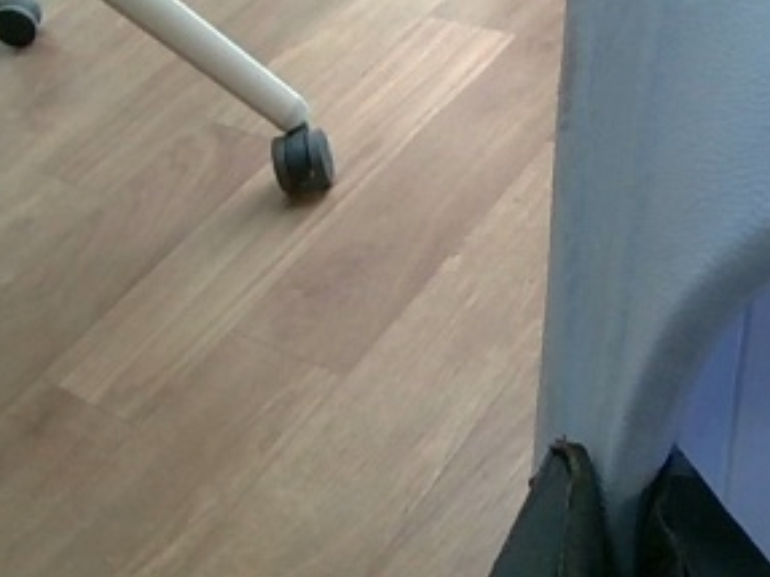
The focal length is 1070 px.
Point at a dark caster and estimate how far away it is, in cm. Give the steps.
Location: (304, 156)
Endpoints: (296, 128), (309, 194)
Span in the image = √((309 − 296)² + (194 − 128)²) = 67 px
Physical span ≈ 5.8 cm
Distance from the camera = focal length × physical span ÷ span in the image = 1070 × 5.8 ÷ 67 = 92.6 cm
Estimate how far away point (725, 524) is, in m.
0.08
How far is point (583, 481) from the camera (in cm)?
8.6
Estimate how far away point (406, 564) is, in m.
0.65
